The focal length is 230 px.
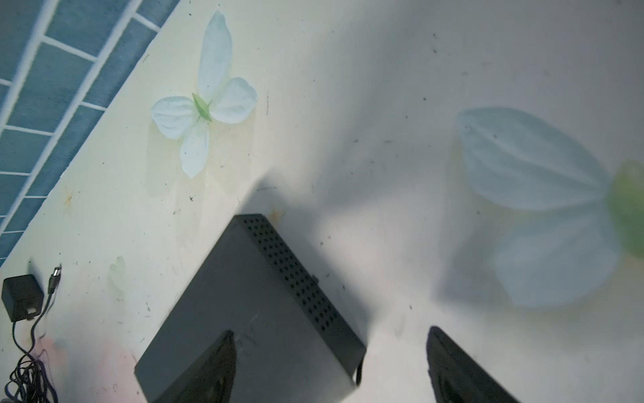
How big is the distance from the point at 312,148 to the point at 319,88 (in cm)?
3.4

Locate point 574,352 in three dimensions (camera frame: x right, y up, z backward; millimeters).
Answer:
(99, -53, -90)

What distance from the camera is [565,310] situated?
0.300 ft

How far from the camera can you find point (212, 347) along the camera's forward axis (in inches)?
3.23

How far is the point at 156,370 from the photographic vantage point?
172 millimetres

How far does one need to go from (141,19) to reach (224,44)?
12.3 centimetres

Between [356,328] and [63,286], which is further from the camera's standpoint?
[63,286]

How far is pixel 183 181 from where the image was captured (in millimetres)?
190

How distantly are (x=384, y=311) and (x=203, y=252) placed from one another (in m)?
0.144

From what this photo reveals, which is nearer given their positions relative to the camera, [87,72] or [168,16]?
[168,16]

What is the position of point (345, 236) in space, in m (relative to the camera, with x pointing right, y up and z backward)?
(0.011, -0.014, -0.130)

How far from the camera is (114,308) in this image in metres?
0.240

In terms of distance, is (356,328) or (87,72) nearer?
(356,328)

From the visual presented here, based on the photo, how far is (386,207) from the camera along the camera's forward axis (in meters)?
0.120

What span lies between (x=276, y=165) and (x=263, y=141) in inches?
0.76

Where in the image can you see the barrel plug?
(54, 275)

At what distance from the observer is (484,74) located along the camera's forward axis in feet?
0.333

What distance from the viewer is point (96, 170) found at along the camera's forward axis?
0.252 meters
